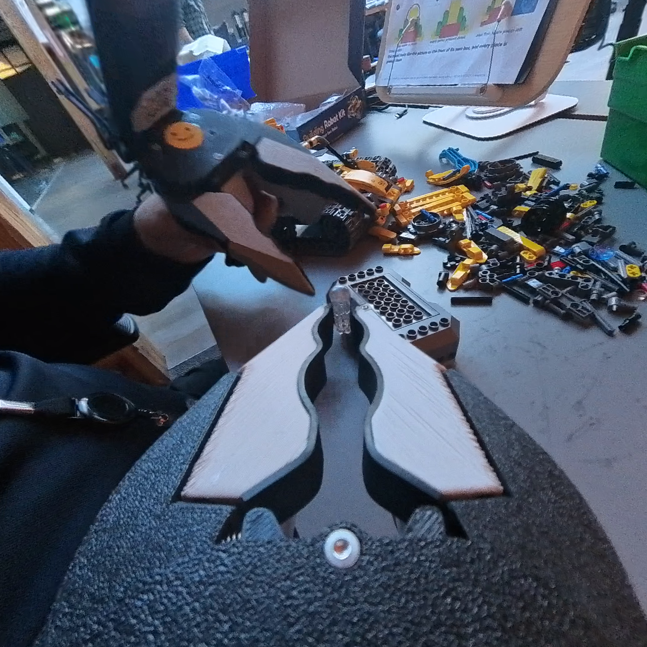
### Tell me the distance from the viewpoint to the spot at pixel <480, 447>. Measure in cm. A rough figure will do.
about 7 centimetres

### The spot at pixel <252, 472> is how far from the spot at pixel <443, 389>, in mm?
about 54 millimetres

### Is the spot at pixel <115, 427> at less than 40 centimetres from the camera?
yes

